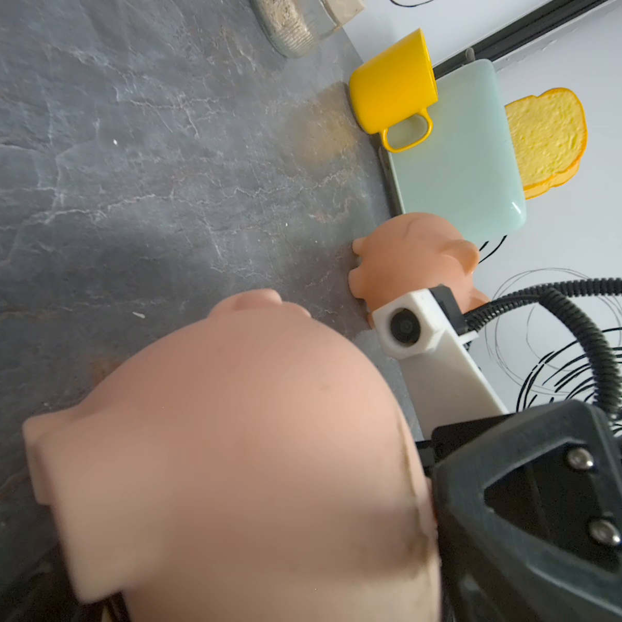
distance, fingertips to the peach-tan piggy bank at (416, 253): 26.1 centimetres
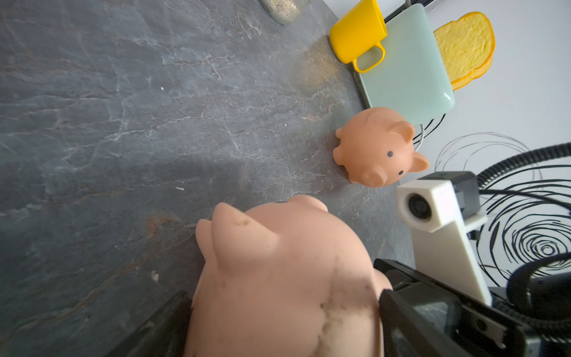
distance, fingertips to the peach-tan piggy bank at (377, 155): 22.6 centimetres
